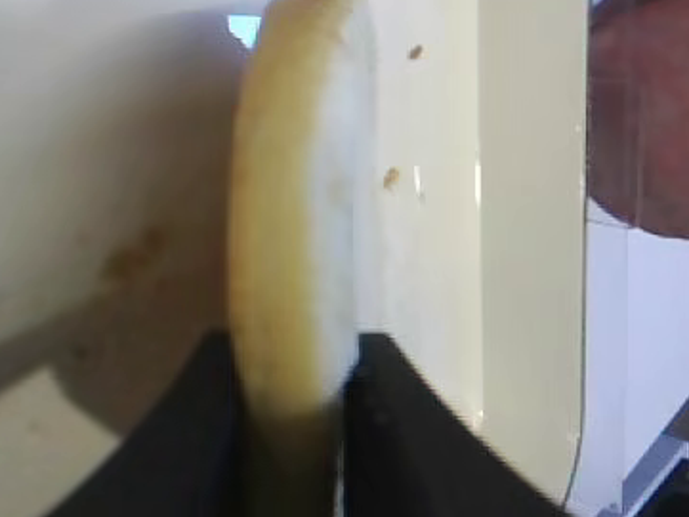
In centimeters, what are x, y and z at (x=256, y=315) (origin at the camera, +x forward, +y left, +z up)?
(10.3, 1.0, -0.6)

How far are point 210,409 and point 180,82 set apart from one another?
0.07 meters

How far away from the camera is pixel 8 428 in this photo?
0.14m

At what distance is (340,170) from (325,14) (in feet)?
0.07

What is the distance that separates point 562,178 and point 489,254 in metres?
0.03

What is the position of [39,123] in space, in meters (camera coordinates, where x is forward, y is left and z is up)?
(0.129, 0.043, 0.019)

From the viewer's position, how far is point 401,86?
0.20m

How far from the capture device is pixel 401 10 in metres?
0.20

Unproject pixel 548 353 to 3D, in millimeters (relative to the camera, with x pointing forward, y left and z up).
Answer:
(248, -52, -24)

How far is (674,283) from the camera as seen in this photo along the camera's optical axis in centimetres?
39.1

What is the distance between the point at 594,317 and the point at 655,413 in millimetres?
173

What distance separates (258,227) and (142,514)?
0.04 m

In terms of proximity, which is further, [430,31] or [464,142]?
[464,142]

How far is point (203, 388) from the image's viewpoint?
0.10 meters

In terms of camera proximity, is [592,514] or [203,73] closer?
[203,73]

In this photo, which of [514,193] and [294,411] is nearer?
[294,411]

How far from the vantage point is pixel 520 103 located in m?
0.23

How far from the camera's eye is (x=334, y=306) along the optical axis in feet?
0.34

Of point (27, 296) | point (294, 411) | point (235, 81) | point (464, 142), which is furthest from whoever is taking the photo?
point (464, 142)

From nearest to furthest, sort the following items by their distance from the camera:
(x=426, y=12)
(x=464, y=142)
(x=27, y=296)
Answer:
(x=27, y=296)
(x=426, y=12)
(x=464, y=142)

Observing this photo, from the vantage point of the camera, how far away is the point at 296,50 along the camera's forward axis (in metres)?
0.11

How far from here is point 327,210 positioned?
10.4cm

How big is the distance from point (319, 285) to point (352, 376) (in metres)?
0.01
